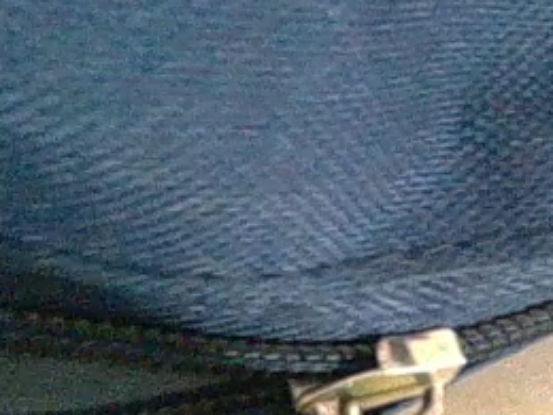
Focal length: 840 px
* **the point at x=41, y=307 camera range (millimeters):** 81
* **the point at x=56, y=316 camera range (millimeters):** 82
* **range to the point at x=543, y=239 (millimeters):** 88
